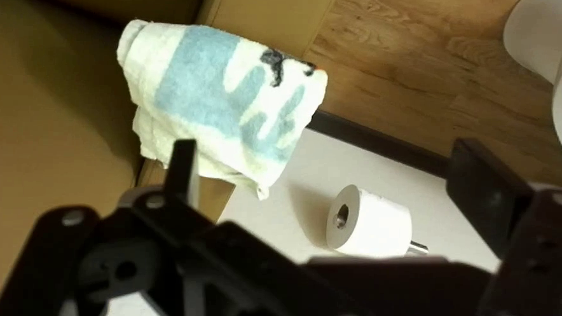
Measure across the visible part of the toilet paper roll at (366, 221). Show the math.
Physical size ≈ 16.0 cm
Edges: (326, 218), (411, 225)
Apparent size = sqrt((411 - 326)^2 + (225 - 218)^2) = 85 px
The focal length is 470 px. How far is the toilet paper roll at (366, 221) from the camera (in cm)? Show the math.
Distance = focal length * physical size / apparent size = 470 * 16.0 / 85 = 88.5 cm
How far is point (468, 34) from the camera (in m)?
1.161
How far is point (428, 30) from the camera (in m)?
1.156
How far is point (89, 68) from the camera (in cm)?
60.3
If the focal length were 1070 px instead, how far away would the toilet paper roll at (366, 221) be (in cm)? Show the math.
Distance = focal length * physical size / apparent size = 1070 * 16.0 / 85 = 201.4 cm
